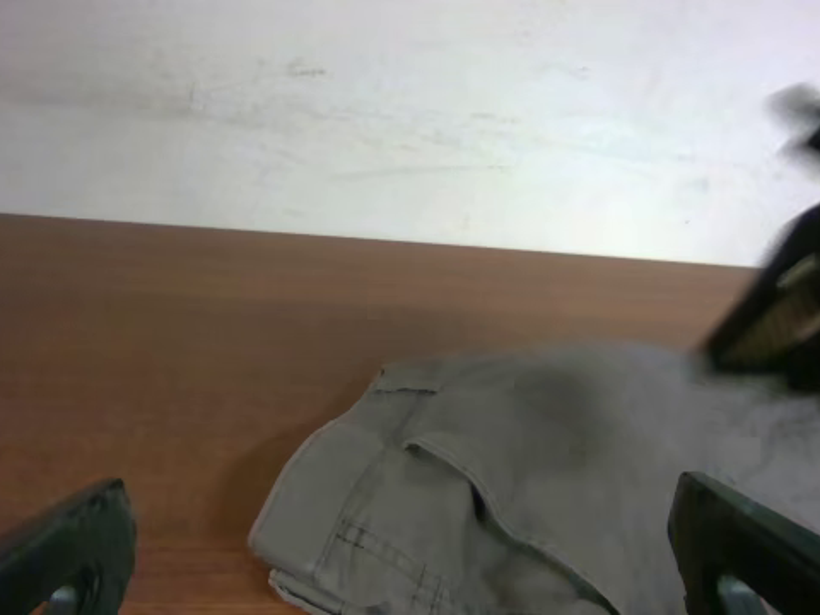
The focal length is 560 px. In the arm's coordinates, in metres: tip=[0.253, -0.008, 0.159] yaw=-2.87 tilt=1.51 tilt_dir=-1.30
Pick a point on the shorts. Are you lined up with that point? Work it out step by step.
Shorts: at (508, 479)
Spot straight below the gripper: below the picture
Error right in the picture ≈ 0.081 m
Error up in the picture ≈ 0.174 m
Picture right, in the arm's axes = (cos(yaw), sin(yaw)) = (cos(-2.87), sin(-2.87)) = (-0.963, -0.268)
Picture up, in the arm's axes = (-sin(yaw), cos(yaw)) = (0.268, -0.963)
Move = error right × picture right + error up × picture up = 0.081 × (-0.963, -0.268) + 0.174 × (0.268, -0.963) = (-0.031, -0.189) m
Goal = tip + move = (0.253, -0.008) + (-0.031, -0.189) = (0.222, -0.197) m
Distance to move = √((-0.031)² + (-0.189)²) = 0.192 m
Lined up (within 0.02 m)? 0.192 ≥ 0.02, so no
